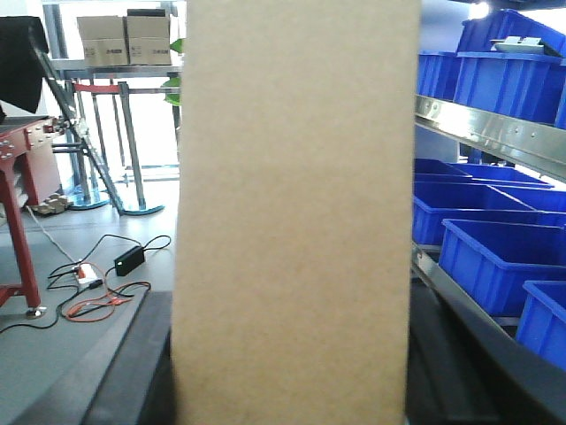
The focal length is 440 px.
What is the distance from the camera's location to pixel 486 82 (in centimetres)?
123.6

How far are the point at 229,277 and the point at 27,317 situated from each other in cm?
231.0

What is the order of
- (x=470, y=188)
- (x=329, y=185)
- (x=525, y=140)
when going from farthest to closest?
(x=470, y=188) > (x=525, y=140) > (x=329, y=185)

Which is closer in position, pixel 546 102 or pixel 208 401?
pixel 208 401

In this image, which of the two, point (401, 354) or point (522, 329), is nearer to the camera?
point (401, 354)

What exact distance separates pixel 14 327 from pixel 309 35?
7.645 ft

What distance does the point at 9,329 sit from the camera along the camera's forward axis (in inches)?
77.18

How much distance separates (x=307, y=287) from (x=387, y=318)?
1.6cm

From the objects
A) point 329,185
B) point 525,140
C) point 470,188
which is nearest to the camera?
point 329,185

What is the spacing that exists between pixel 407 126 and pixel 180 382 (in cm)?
6.5

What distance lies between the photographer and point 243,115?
82mm

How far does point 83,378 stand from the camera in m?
0.075

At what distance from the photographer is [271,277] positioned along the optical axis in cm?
8.2

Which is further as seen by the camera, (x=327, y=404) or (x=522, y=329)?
(x=522, y=329)

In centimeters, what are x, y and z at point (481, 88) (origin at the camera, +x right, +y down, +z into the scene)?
(56.3, -31.5, 123.9)

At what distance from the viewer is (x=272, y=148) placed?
8.2 cm

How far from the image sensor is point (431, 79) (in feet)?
4.778

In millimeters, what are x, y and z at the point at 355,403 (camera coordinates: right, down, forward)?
(14, 39, 83)

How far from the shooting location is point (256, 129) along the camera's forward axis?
0.270 feet

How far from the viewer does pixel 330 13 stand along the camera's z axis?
0.268 feet

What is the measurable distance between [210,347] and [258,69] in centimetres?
5.3

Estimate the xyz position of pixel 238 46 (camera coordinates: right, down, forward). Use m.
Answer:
(-0.008, -0.029, 0.082)

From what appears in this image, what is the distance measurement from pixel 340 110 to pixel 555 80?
3.860 feet
